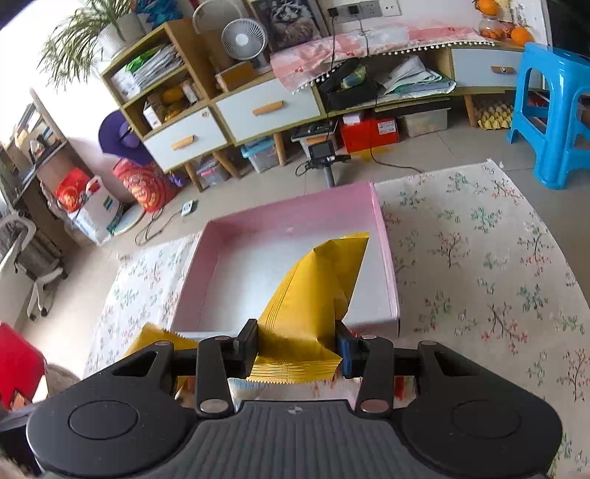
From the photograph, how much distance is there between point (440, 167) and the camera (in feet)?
2.740

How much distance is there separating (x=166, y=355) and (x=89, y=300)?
1.539 m

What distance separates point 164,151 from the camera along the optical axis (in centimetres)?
105.1

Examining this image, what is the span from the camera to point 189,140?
99.9 centimetres

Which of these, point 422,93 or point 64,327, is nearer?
point 422,93

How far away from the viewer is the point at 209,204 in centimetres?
119.1

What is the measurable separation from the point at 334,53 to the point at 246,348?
3.300 feet

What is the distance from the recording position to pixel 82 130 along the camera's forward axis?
1.158m

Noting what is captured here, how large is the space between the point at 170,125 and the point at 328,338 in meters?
1.160

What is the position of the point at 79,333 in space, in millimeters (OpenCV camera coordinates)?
(-1113, 372, 1040)

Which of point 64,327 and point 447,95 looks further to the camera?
point 64,327

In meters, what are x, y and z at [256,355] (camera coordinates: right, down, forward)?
(-0.018, 0.043, 0.118)

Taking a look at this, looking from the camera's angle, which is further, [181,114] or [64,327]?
[64,327]

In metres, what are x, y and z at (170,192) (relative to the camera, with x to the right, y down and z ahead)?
(-0.683, -0.371, 1.343)

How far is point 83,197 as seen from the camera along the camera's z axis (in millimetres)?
1233

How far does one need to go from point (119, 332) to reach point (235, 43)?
3.453ft

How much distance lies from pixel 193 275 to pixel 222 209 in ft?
2.716

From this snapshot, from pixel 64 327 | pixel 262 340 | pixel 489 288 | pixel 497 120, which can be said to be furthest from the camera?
pixel 64 327

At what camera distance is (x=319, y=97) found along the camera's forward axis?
87.6cm

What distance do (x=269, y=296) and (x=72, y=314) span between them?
1.538 m

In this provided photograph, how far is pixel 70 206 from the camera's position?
3.994 feet

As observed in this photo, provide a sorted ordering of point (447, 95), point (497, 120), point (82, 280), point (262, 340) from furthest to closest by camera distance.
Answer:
1. point (82, 280)
2. point (497, 120)
3. point (447, 95)
4. point (262, 340)

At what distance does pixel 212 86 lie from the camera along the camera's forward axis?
0.897m
